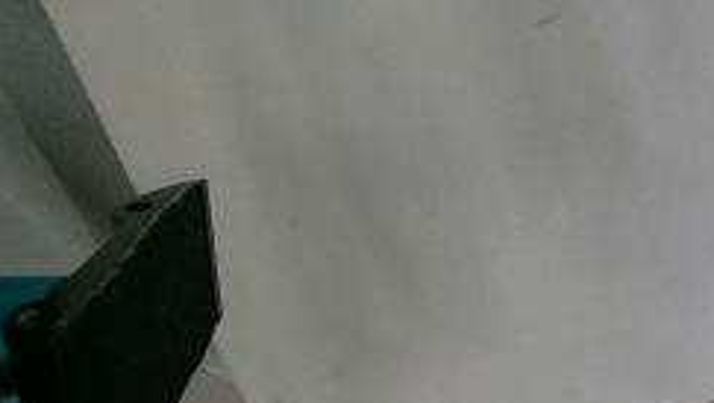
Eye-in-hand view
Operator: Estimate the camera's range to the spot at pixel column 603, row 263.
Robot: 14.4 cm
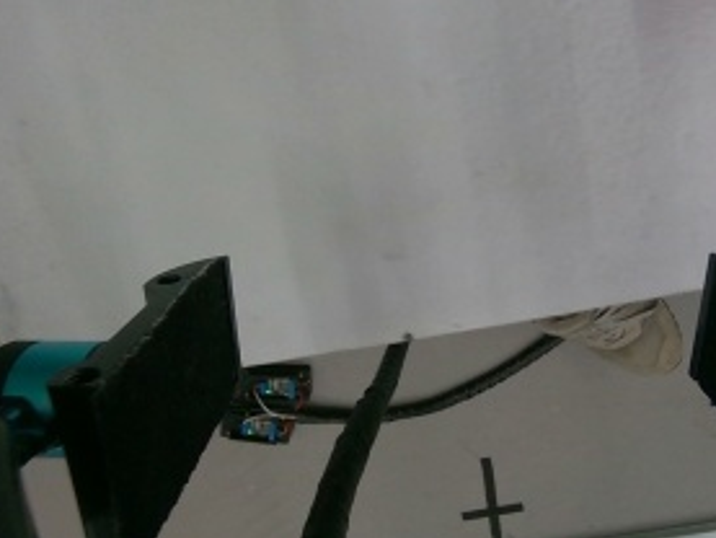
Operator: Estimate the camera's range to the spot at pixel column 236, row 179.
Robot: 15.4 cm
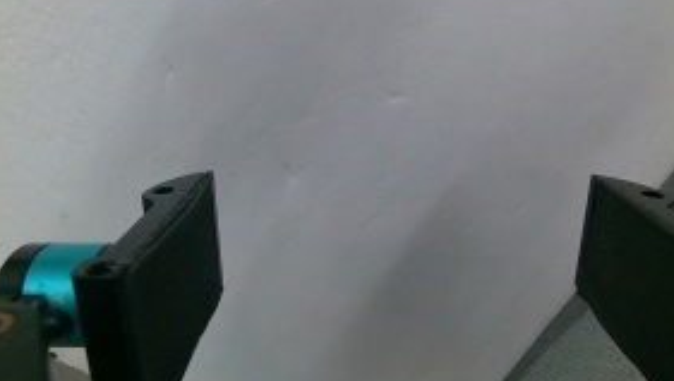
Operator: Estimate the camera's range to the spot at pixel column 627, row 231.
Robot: 8.7 cm
